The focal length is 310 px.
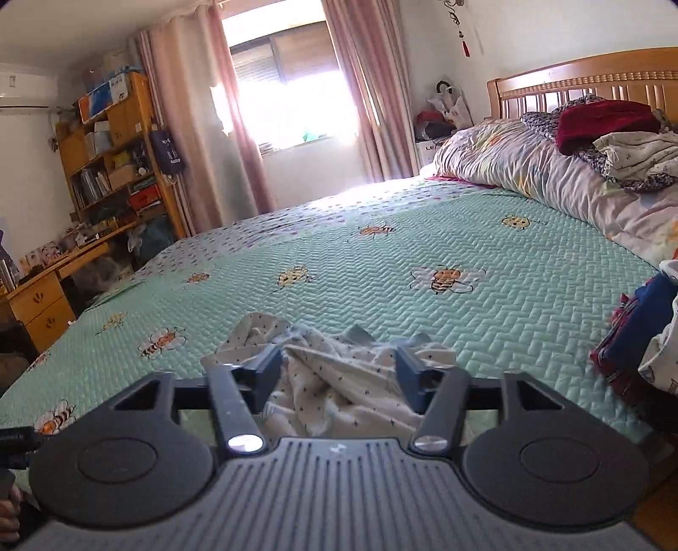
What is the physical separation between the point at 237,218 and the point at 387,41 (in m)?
1.986

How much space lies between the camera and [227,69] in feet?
6.981

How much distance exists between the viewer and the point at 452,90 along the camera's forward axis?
221.2cm

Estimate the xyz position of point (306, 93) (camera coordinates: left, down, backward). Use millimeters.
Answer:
(338, -1899, -2886)

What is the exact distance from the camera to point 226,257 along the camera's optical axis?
3.680ft

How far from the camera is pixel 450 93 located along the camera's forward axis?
2.222m

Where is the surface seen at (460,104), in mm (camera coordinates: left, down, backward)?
(-990, -1399, -2159)

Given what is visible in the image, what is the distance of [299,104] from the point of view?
2.867 metres

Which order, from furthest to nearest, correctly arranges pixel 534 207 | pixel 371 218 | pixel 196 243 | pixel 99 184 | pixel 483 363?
pixel 99 184 → pixel 196 243 → pixel 371 218 → pixel 534 207 → pixel 483 363

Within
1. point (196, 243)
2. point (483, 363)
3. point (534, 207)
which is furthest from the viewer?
point (196, 243)

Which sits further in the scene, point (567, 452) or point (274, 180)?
point (274, 180)

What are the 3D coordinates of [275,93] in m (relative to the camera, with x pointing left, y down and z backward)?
(0.676, -1.968, -2.936)

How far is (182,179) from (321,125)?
143.2 centimetres

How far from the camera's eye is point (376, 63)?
2188 mm

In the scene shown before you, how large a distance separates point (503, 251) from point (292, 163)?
7.609 ft

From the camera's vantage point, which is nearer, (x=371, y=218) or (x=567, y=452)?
(x=567, y=452)

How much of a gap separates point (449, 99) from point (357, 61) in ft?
2.714

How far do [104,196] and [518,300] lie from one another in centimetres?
287.0

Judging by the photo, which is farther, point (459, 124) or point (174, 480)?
point (459, 124)

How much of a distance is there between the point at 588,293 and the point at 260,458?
495mm

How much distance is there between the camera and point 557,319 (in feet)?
1.127

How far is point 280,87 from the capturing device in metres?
2.924

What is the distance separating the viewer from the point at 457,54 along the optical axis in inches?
76.72
